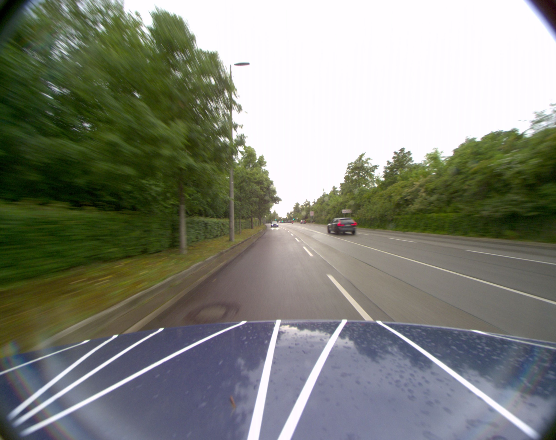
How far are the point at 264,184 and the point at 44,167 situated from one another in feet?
60.9

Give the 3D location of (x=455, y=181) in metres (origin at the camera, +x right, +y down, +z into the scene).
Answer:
(13.21, -3.02, 14.66)

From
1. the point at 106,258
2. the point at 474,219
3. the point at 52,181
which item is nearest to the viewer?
the point at 106,258

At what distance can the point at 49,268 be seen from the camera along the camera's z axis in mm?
3563

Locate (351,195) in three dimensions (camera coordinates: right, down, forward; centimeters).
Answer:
(1413, -530, 3832)

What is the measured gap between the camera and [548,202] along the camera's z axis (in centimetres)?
861

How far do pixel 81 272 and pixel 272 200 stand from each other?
2233 cm

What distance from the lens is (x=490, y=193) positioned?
12.2 m

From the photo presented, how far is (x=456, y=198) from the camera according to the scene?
595 inches

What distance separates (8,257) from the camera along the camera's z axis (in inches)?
119

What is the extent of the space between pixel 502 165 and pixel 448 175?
3697 mm

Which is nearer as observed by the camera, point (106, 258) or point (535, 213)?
point (106, 258)

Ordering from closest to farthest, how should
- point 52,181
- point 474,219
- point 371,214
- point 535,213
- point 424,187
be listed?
1. point 52,181
2. point 535,213
3. point 474,219
4. point 424,187
5. point 371,214

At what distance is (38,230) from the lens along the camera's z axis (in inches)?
132

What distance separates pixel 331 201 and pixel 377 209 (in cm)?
2953

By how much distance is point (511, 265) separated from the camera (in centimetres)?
616

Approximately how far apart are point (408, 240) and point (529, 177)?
19.9 feet

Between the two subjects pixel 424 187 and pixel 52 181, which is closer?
pixel 52 181

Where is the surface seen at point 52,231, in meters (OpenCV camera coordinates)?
(-4.12, 0.16, 3.54)

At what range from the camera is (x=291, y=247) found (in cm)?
1224

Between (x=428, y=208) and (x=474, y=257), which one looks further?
(x=428, y=208)

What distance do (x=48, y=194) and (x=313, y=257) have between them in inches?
379

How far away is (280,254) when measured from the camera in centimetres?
961
